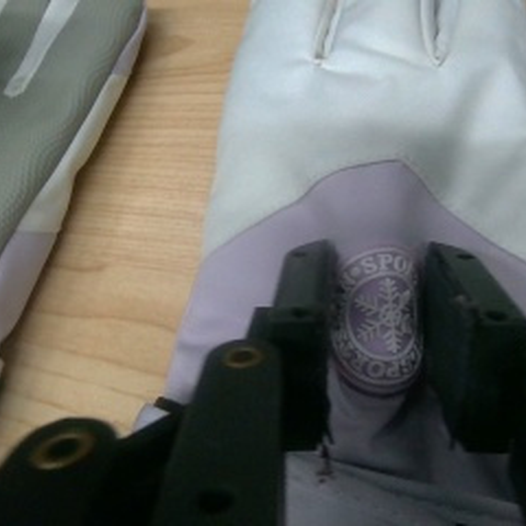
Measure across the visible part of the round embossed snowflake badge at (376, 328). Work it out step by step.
Real span: about 2.9 cm
Edge pixels: (376, 250), (376, 393)
Span in pixels = 393 - 250 = 143 px
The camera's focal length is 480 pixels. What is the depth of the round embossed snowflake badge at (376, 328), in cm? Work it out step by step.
Distance = focal length * real span / span in pixels = 480 * 2.9 / 143 = 9.7 cm
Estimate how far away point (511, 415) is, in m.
0.074
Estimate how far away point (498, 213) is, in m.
0.115
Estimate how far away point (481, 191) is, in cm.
11.5
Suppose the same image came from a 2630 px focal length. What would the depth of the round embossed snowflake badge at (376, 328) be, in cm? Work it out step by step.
Distance = focal length * real span / span in pixels = 2630 * 2.9 / 143 = 53.3 cm
